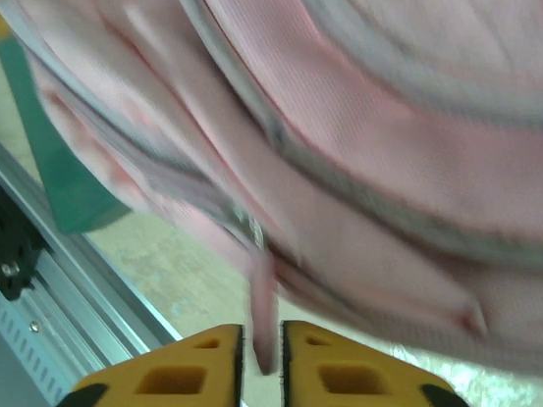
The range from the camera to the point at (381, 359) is 2.8 in.
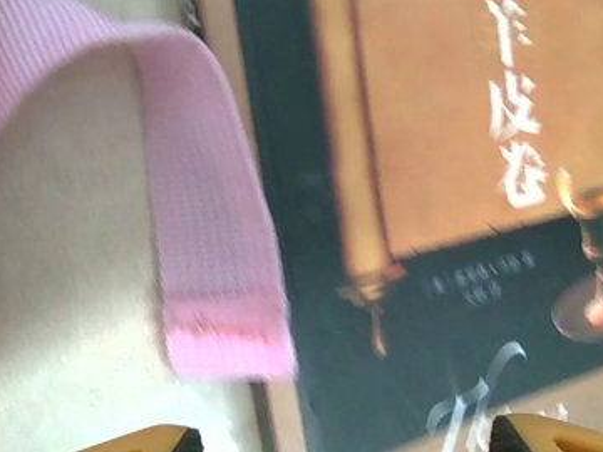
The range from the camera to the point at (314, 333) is 5.3 in.
